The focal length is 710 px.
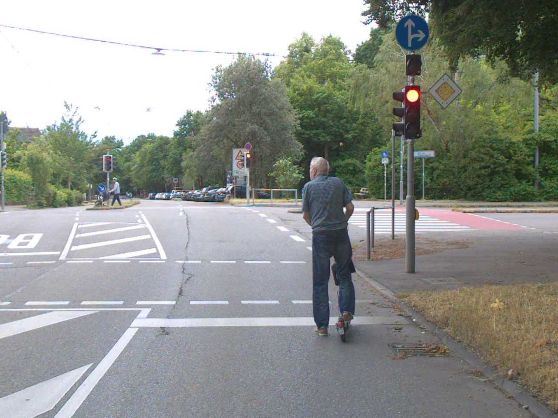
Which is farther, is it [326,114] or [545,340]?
[326,114]

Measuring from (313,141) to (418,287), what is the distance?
5055 centimetres

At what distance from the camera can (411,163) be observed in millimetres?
43444

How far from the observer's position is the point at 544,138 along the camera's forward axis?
140ft

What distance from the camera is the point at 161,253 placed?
51.3 feet

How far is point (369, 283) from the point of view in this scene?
452 inches

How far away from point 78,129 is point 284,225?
4188 cm

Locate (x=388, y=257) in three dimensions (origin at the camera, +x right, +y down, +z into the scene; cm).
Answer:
(231, 98, 1492)

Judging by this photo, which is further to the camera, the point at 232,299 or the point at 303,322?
the point at 232,299

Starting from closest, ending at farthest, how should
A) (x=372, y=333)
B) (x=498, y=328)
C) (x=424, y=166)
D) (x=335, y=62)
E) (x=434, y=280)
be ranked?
(x=498, y=328) → (x=372, y=333) → (x=434, y=280) → (x=424, y=166) → (x=335, y=62)

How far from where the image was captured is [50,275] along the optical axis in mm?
12045

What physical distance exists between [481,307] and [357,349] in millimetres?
1536

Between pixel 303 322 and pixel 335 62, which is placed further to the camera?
pixel 335 62

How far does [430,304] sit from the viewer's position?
8396mm

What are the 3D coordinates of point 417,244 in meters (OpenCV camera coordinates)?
(3.47, 0.85, 17.70)

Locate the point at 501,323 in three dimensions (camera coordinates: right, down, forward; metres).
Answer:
(2.15, 1.05, 6.84)

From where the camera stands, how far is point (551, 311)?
23.1 feet

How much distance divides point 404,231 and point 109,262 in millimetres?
11518

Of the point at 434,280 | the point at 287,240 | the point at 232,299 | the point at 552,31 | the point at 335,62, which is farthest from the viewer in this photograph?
the point at 335,62

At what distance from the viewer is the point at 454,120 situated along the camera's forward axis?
41773 mm

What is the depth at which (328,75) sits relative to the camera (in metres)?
69.6

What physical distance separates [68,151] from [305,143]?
20797 millimetres

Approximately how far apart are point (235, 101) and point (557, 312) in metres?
45.8
